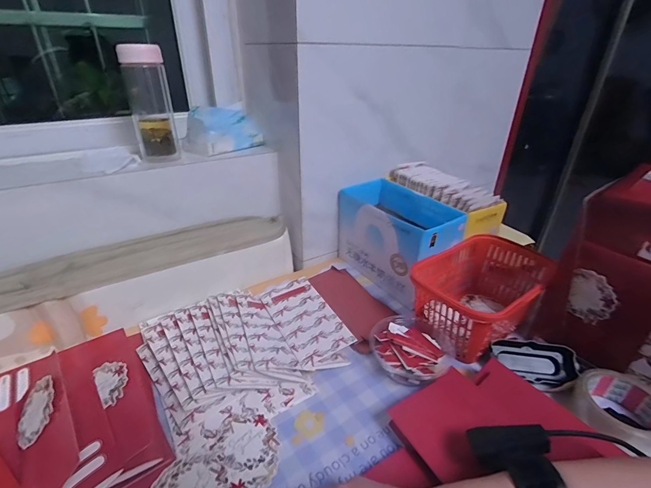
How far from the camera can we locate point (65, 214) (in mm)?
553

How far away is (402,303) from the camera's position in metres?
0.631

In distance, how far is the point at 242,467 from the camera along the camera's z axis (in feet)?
1.242

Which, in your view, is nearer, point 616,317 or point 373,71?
point 616,317

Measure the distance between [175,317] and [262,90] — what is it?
48.4 centimetres

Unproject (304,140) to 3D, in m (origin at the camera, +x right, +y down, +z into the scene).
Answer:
(-0.036, -0.183, 0.611)

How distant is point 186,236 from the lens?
630 mm

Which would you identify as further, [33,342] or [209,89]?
[209,89]

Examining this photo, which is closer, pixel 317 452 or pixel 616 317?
pixel 317 452

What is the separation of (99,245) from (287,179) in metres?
0.344

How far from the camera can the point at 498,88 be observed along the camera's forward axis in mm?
953

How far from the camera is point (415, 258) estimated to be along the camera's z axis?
1.849 ft

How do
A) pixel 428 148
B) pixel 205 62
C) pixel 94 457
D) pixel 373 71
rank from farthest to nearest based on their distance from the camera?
pixel 428 148
pixel 205 62
pixel 373 71
pixel 94 457

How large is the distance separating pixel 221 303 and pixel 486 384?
1.278ft

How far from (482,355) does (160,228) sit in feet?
1.915

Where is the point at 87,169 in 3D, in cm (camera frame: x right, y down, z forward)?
(-39.0, -12.2, 56.6)

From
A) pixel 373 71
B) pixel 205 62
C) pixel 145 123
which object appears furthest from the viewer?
pixel 205 62

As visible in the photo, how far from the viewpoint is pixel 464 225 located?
589mm

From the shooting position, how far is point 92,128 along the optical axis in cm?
69.1

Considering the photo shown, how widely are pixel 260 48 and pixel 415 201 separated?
0.426m

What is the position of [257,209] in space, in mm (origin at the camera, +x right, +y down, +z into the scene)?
(-141, -70, 717)

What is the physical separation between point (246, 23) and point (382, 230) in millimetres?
493

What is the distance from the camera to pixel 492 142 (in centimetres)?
108.9
